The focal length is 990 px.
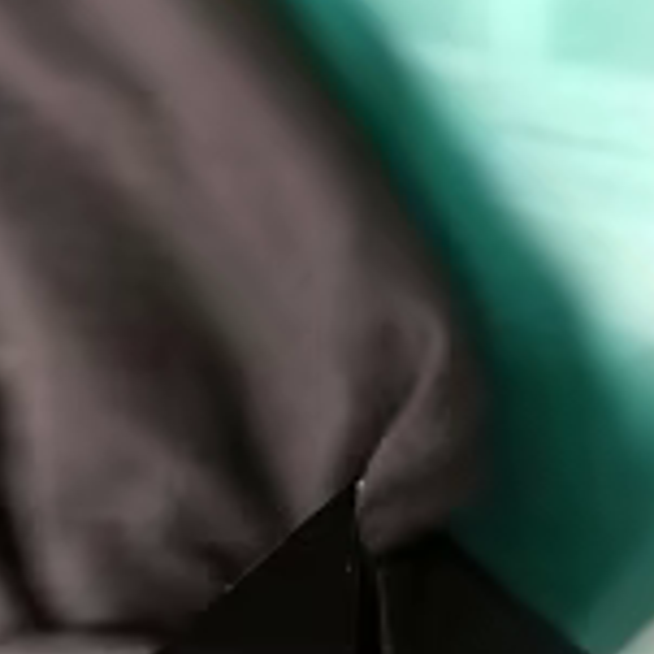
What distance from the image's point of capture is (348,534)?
141mm

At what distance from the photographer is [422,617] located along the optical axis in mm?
114

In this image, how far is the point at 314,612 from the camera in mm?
117

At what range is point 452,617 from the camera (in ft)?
0.37

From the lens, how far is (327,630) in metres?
0.12

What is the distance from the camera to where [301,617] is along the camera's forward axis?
114mm
